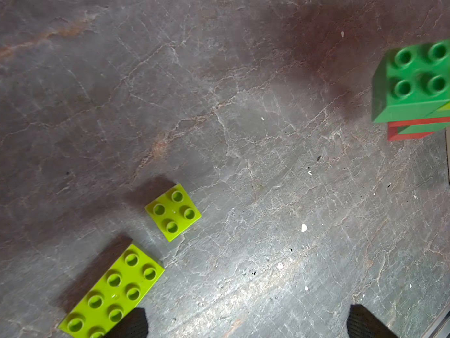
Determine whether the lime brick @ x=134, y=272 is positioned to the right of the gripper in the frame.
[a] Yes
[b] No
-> b
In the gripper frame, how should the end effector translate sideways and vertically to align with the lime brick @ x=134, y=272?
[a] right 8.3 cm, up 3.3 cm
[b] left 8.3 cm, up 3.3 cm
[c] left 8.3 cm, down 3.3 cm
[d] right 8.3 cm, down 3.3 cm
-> c
